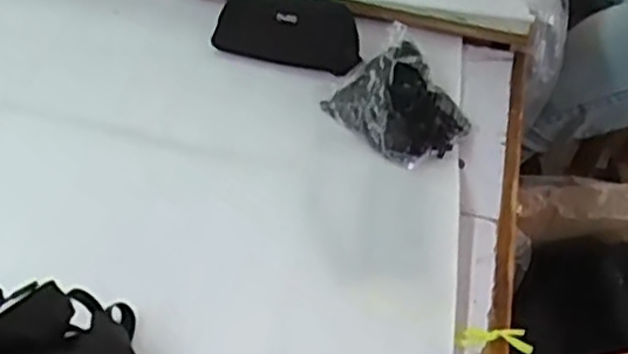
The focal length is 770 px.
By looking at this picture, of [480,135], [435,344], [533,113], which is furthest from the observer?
[533,113]

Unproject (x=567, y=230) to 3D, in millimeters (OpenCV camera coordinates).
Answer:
(359, 76, 1098)

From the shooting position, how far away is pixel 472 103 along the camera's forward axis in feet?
3.059

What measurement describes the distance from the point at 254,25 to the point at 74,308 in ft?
1.498

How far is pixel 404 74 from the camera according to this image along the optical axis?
34.54 inches

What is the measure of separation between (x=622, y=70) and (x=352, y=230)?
0.670 meters

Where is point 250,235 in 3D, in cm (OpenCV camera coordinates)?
(-6.4, 5.8, 76.5)

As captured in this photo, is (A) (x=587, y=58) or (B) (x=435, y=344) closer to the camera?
(B) (x=435, y=344)

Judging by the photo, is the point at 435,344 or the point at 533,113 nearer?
the point at 435,344

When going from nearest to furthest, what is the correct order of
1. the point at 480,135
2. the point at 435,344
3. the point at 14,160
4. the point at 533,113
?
the point at 435,344 < the point at 14,160 < the point at 480,135 < the point at 533,113

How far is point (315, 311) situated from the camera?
728 mm

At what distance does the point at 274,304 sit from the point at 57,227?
0.239 meters

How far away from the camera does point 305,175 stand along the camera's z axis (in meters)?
0.836

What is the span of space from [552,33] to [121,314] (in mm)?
693

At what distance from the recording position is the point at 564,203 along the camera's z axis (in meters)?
1.073

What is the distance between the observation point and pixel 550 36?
1.053m

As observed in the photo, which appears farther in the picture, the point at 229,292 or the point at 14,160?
the point at 14,160

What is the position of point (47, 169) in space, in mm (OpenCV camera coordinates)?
(-280, -8, 804)

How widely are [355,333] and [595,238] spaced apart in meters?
0.542

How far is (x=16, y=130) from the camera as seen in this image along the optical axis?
0.833m

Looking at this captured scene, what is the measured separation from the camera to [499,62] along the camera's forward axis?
3.328 feet

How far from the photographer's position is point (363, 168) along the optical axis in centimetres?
85.2
